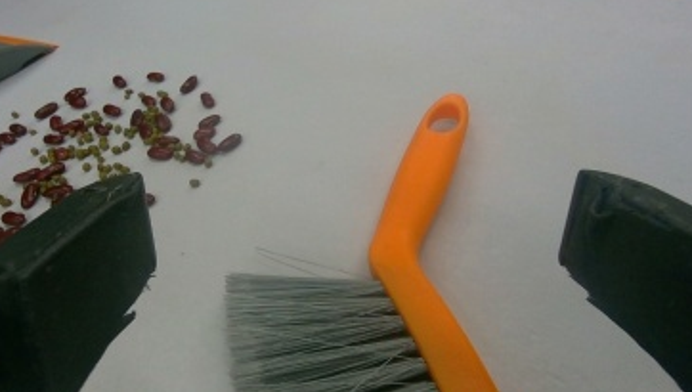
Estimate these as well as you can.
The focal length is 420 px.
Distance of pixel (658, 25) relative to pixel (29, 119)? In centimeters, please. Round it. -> Around 42 cm
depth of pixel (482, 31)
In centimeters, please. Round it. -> Around 29 cm
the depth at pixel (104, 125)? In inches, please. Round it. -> Around 10 in
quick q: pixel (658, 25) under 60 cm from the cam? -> Yes
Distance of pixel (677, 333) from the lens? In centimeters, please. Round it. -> Around 7 cm
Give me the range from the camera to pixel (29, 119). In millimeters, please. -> Around 283 mm
